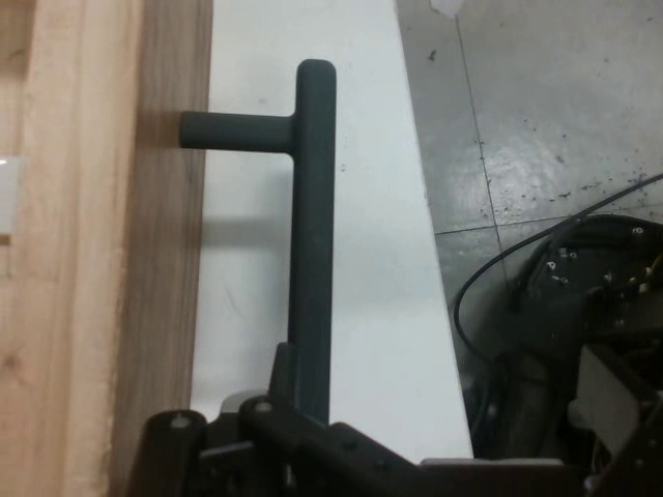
**Question:** Need depth of point x=591, y=177 from the camera.
A. 557 mm B. 1401 mm C. 884 mm
**Answer:** C

**Question:** What's the distance to point x=565, y=319 from the camera position?
A. 336 mm B. 710 mm
**Answer:** B

**Question:** Estimate depth: point x=408, y=426.
A. 153 mm B. 85 mm C. 275 mm
**Answer:** C

**Question:** Give me the depth of point x=2, y=49.
A. 174 mm B. 300 mm
**Answer:** B

**Question:** What's the z-distance of point x=497, y=35 from the camera?
A. 3625 mm B. 921 mm C. 1827 mm
**Answer:** B

